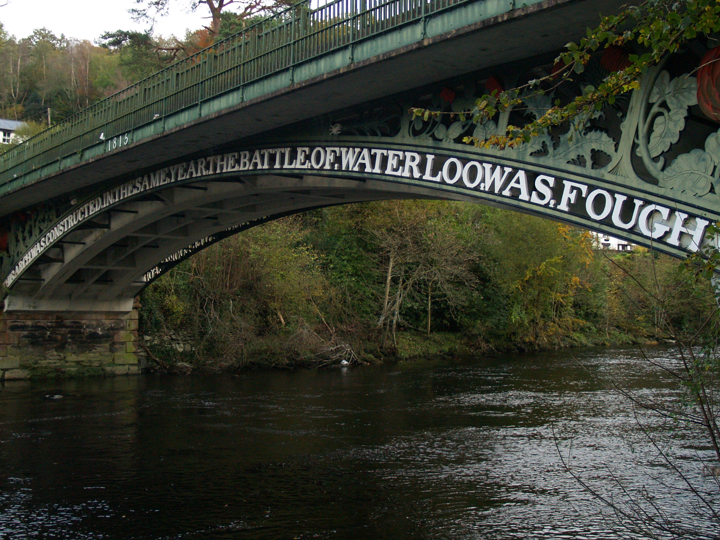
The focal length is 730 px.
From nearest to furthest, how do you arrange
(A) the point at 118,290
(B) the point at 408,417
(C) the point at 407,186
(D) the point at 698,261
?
(D) the point at 698,261 → (C) the point at 407,186 → (B) the point at 408,417 → (A) the point at 118,290

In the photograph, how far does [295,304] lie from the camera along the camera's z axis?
26953 mm

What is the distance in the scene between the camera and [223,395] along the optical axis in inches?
720

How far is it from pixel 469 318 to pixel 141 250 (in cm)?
1725

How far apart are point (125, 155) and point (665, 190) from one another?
35.6 ft

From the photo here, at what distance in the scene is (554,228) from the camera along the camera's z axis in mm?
36638

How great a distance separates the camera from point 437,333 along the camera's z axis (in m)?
33.4

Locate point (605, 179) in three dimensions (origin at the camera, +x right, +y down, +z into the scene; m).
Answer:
(2.28, -0.85, 6.87)

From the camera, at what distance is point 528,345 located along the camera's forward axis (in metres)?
36.2

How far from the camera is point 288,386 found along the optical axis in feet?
66.0

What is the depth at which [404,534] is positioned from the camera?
694 centimetres

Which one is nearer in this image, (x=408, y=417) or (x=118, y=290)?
(x=408, y=417)

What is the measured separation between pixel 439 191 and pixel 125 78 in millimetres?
34580

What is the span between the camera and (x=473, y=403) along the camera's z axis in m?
16.0

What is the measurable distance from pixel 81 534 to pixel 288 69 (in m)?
6.33

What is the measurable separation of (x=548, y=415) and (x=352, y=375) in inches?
411

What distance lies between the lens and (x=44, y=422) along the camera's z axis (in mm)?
14255

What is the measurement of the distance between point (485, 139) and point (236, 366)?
18.2 metres

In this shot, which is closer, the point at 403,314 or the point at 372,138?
the point at 372,138

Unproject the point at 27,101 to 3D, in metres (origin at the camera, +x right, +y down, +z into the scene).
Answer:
(-29.05, -14.74, 63.05)

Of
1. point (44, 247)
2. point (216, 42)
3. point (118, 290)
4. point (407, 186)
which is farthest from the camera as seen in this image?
point (118, 290)

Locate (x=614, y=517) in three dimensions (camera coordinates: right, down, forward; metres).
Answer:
(2.54, 2.47, 7.51)

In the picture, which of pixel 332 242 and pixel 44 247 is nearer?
pixel 44 247
